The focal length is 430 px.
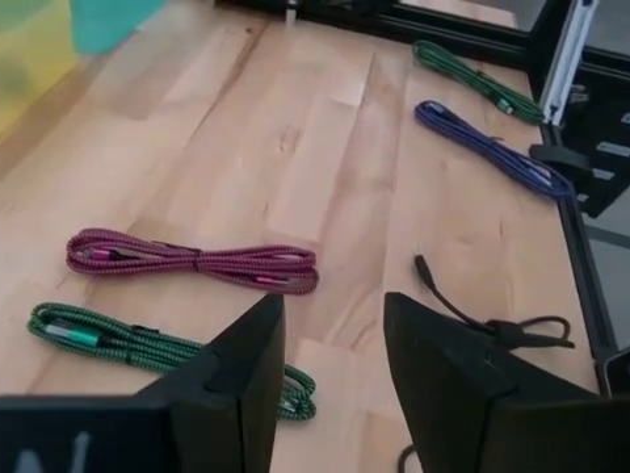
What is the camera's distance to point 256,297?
28.3cm

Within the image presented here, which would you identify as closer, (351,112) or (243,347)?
(243,347)

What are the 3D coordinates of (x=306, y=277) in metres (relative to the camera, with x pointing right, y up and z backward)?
(-0.006, -0.029, -0.294)

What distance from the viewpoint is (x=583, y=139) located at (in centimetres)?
58.1

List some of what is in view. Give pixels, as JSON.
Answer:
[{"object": "magenta cable", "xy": [190, 258]}, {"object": "green cable", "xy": [138, 344]}]

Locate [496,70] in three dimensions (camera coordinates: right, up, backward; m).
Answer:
(0.226, 0.207, -0.537)

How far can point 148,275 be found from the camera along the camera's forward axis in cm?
28.1

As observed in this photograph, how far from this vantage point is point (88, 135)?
35.6cm

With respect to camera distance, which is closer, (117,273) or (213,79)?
(117,273)

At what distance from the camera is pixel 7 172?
317 millimetres

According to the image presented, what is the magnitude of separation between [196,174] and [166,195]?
3.3 centimetres

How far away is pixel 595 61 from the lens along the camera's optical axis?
0.540 meters

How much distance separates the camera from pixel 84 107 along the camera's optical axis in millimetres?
380

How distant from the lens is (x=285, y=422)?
0.774ft

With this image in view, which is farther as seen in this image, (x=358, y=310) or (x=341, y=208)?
(x=341, y=208)

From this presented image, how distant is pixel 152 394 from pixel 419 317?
0.180 ft

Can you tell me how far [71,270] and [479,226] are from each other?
0.311m

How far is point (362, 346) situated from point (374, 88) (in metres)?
0.305
